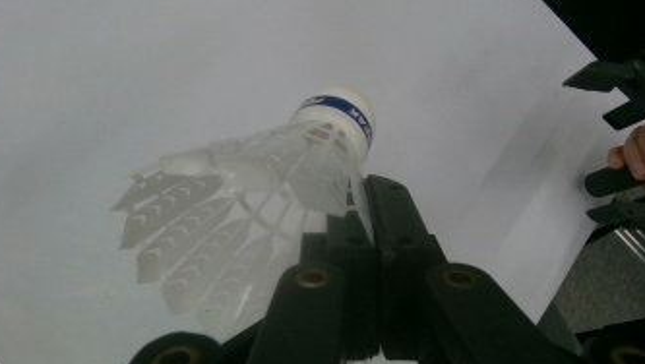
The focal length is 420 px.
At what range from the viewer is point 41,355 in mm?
233

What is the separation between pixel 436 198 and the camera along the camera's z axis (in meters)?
0.344

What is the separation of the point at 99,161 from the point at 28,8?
0.117m

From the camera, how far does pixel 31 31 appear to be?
0.277 metres

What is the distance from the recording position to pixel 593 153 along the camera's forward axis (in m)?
0.413

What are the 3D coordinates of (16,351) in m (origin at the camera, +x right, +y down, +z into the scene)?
(-0.170, 0.094, 0.230)

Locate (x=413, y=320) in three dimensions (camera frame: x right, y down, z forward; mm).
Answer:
(17, 26, 79)

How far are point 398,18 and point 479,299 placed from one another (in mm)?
360

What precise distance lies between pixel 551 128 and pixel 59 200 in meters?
0.415

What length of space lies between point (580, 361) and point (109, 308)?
10.15 inches

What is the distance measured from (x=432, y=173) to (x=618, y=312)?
127.2cm

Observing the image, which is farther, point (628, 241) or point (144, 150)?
point (628, 241)

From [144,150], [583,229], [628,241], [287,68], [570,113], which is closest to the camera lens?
[144,150]

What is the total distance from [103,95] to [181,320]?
157 millimetres

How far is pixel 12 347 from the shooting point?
0.230 m

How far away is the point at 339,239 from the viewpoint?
3.34 inches

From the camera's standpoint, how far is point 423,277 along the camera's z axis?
73mm

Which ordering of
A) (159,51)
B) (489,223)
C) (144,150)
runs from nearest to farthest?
(144,150)
(159,51)
(489,223)

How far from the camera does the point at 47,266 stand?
9.67 inches

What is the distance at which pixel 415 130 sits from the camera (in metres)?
0.355

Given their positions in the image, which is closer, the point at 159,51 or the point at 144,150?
the point at 144,150

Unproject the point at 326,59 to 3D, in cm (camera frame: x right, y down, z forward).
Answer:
(0.3, -10.1, 34.6)
